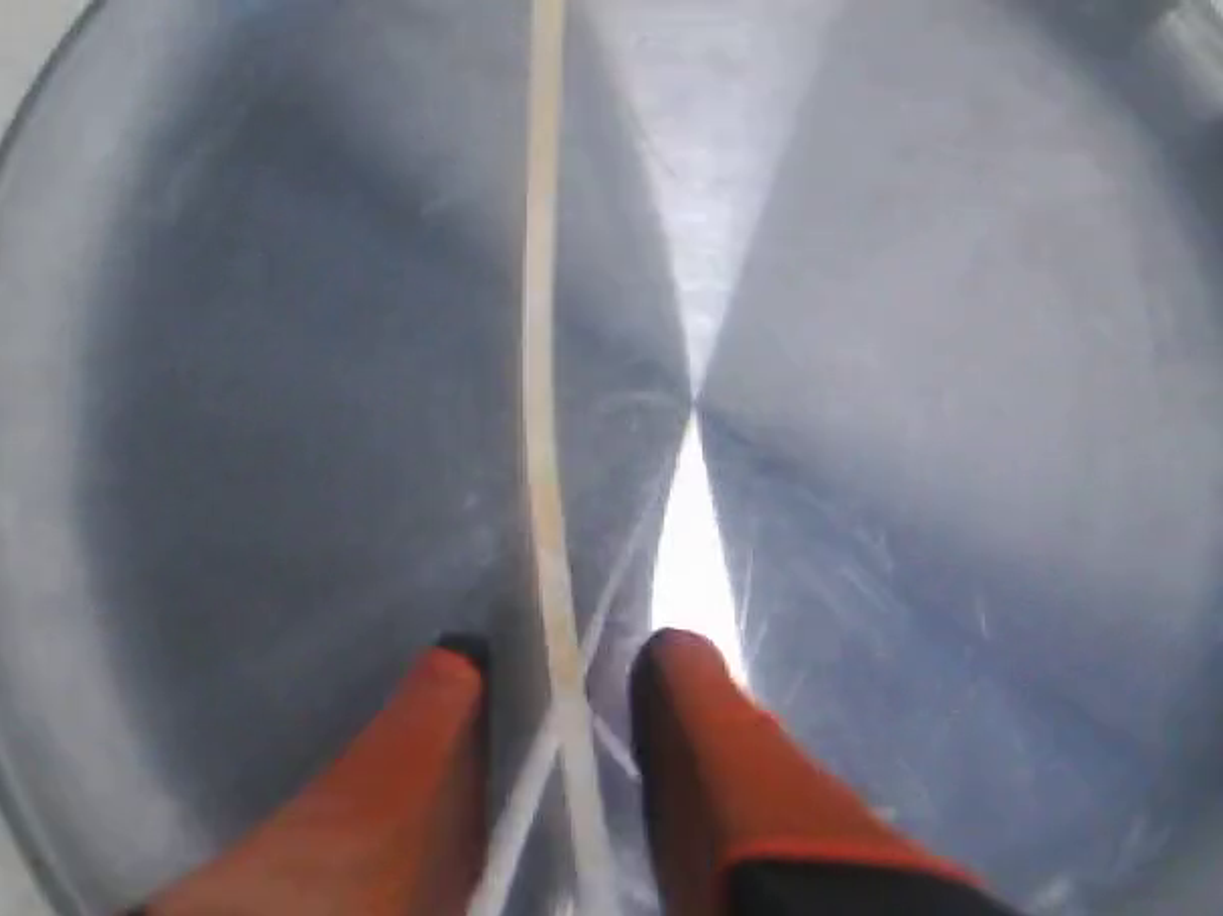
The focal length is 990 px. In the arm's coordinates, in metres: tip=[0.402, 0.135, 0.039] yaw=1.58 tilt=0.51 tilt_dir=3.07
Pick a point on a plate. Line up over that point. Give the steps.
Plate: pixel (237, 404)
Where the gripper would land: (550, 673)
Error right in the image ≈ -0.058 m
Error up in the image ≈ 0.047 m
Image right, in the arm's axes = (cos(yaw), sin(yaw)) = (cos(1.58), sin(1.58)) = (-0.009, 1.000)
Image up, in the arm's axes = (-sin(yaw), cos(yaw)) = (-1.000, -0.009)
Move = error right × image right + error up × image up = -0.058 × (-0.009, 1.000) + 0.047 × (-1.000, -0.009) = (-0.046, -0.058) m
Goal = tip + move = (0.402, 0.135) + (-0.046, -0.058) = (0.356, 0.077) m
Length of the move = √((-0.046)² + (-0.058)²) = 0.074 m
Lined up already (within 0.02 m)? 0.074 ≥ 0.02, so no
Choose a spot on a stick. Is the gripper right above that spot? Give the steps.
Stick: pixel (535, 404)
Where the gripper would land: (550, 673)
Error right in the image ≈ -0.004 m
Error up in the image ≈ 0.048 m
Image right, in the arm's axes = (cos(yaw), sin(yaw)) = (cos(1.58), sin(1.58)) = (-0.009, 1.000)
Image up, in the arm's axes = (-sin(yaw), cos(yaw)) = (-1.000, -0.009)
Move = error right × image right + error up × image up = -0.004 × (-0.009, 1.000) + 0.048 × (-1.000, -0.009) = (-0.048, -0.004) m
Goal = tip + move = (0.402, 0.135) + (-0.048, -0.004) = (0.354, 0.131) m
Length of the move = √((-0.048)² + (-0.004)²) = 0.048 m
Lined up (within 0.02 m)? 0.048 ≥ 0.02, so no
